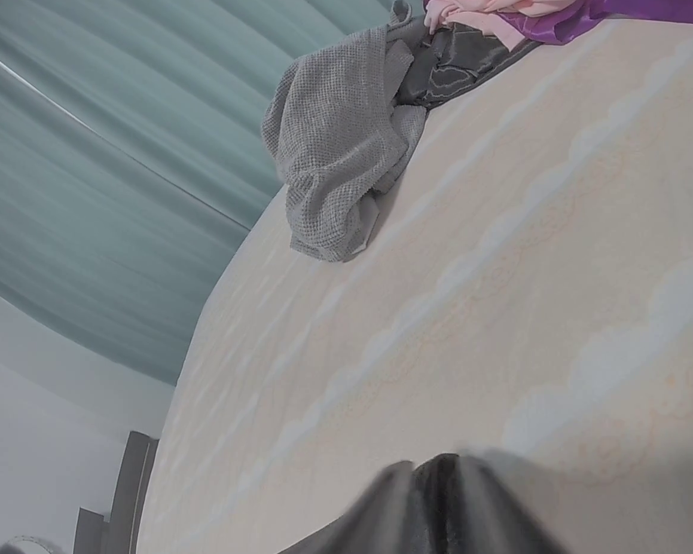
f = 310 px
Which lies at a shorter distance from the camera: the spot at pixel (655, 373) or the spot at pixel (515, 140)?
The spot at pixel (655, 373)
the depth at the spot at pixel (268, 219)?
36.8 inches
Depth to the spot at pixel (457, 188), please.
6.7 inches
